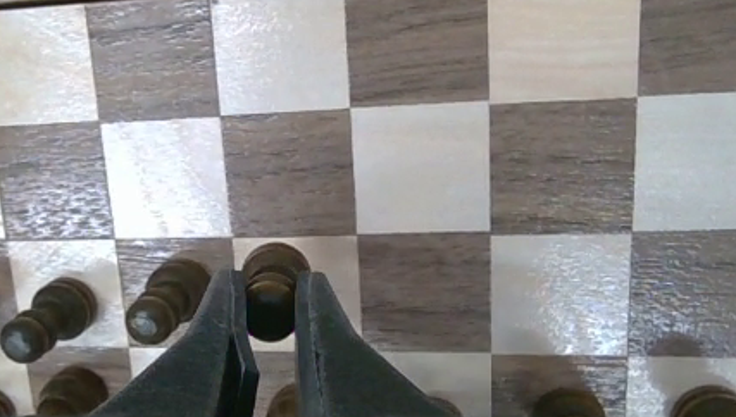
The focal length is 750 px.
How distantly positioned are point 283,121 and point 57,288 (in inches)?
2.80

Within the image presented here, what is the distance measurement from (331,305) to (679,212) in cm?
9.0

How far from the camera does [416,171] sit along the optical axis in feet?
0.57

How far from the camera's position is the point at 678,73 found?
6.45 inches

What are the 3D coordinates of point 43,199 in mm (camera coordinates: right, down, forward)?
(-82, -2, 182)

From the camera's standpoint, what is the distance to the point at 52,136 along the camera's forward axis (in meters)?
0.18

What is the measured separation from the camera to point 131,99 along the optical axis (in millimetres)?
174

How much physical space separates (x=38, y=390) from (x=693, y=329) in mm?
165

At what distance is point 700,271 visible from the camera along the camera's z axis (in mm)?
174

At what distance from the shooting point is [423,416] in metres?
0.08

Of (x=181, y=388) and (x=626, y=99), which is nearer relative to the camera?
(x=181, y=388)

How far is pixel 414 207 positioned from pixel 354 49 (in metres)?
0.04

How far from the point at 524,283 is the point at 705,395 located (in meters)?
0.05

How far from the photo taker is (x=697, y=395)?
17.7cm

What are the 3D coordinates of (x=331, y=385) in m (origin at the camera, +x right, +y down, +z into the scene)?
(-0.004, 0.021, 0.088)

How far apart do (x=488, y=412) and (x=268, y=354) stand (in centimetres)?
5.6

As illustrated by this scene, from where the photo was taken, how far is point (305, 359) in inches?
3.85

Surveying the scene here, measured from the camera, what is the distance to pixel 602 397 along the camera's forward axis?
182 millimetres

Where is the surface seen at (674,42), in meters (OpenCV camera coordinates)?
(0.063, -0.034, 0.162)

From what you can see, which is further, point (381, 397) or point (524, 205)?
point (524, 205)

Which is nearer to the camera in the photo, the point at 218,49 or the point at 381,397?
the point at 381,397
